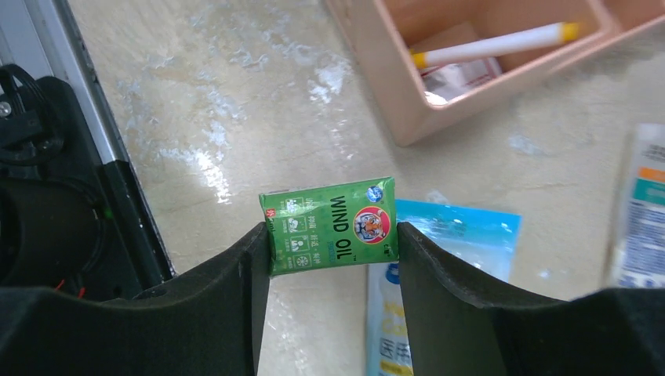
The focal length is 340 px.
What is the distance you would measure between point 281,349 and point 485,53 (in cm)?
21.5

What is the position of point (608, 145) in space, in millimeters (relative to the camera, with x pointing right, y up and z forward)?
(181, 33, 226)

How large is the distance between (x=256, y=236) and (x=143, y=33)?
204mm

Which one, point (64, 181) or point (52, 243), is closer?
point (52, 243)

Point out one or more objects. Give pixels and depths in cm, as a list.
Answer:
- green Wind Oil box [329, 227]: 13.5 cm

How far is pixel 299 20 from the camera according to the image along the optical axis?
235 millimetres

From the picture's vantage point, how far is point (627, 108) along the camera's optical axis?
227 millimetres

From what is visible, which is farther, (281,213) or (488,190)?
(488,190)

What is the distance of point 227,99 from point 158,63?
57 millimetres

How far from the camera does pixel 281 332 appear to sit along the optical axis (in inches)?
8.86

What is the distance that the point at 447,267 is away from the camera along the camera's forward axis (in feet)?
0.305

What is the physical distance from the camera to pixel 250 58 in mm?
235

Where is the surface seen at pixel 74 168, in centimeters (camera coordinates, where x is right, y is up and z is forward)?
(-17.5, 1.7, 22.4)

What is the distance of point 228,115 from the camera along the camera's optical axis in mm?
233

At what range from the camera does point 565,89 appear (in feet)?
0.749

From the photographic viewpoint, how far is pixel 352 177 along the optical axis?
0.751ft

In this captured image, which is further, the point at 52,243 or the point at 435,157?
the point at 435,157

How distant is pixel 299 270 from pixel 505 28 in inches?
7.10
